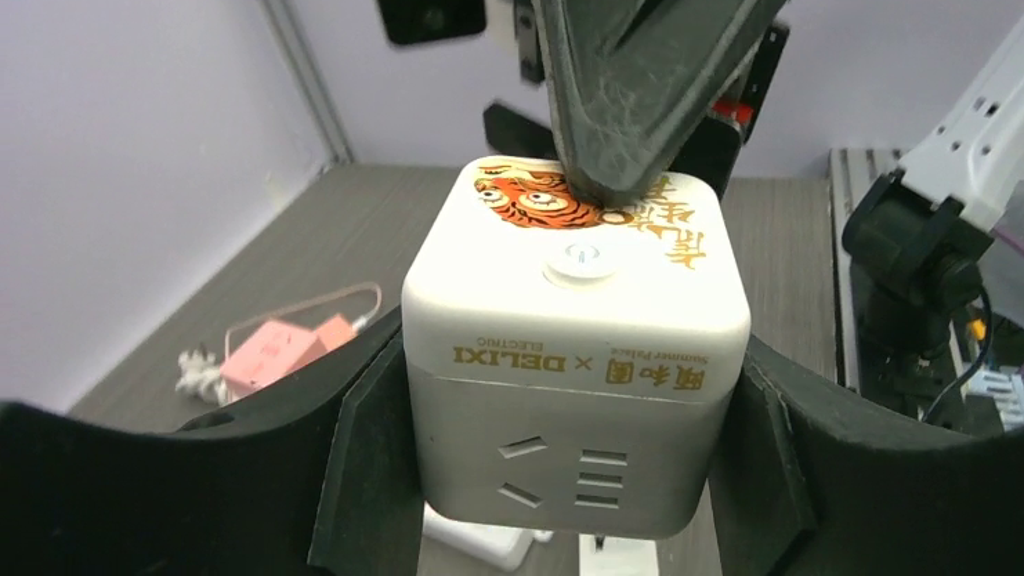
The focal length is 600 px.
- What is the distance between the camera and the white adapter @ (578, 314) (metres)?
- 0.09 m
- In the real world, how wide is the white adapter @ (578, 314) (metres)?
- 0.05 m
